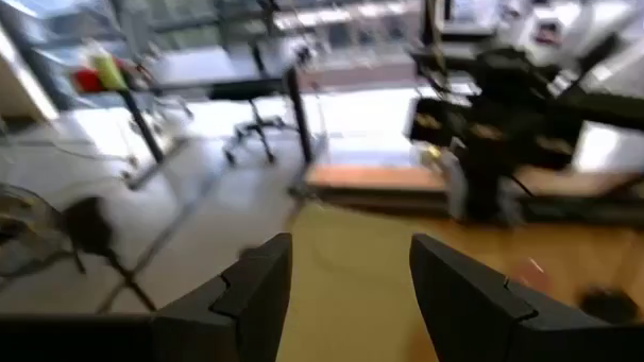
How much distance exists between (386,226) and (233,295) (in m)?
0.631

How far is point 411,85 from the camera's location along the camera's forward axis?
339.1 centimetres

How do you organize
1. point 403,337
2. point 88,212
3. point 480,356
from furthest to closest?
point 88,212
point 403,337
point 480,356

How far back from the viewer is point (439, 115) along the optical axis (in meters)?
0.444

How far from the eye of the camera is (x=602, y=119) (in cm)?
36.0

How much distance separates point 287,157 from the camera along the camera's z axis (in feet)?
8.764

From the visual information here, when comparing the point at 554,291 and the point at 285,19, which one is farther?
the point at 285,19

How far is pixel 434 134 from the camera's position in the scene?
17.79 inches

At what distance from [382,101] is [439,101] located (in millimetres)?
2884

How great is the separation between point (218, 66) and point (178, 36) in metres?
1.671

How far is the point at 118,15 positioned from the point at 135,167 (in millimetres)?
1698

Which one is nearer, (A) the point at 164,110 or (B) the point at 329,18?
(B) the point at 329,18

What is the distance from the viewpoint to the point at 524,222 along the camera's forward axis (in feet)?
2.061

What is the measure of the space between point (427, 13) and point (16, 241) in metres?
2.347

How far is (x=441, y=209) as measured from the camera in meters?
0.672

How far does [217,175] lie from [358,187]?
2057mm

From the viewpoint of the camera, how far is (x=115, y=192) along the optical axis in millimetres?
2635

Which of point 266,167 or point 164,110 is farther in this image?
point 164,110

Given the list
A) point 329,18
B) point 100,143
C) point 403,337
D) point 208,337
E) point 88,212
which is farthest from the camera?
point 100,143

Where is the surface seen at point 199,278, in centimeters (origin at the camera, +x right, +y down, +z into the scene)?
(-64.7, 51.5, 178.9)

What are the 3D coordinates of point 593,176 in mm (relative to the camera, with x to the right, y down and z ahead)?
(539, -8, 681)

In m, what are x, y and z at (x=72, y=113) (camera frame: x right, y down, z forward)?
(-3.165, -0.863, 4.311)

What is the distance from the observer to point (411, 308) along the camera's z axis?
52.5 centimetres
